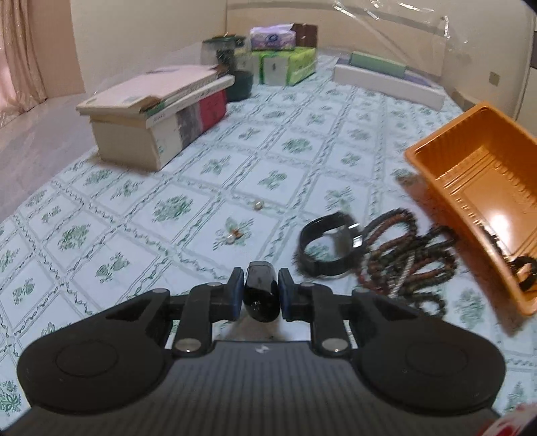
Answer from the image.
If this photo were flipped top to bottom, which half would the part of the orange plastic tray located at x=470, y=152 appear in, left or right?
right
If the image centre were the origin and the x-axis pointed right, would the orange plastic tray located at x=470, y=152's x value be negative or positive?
positive
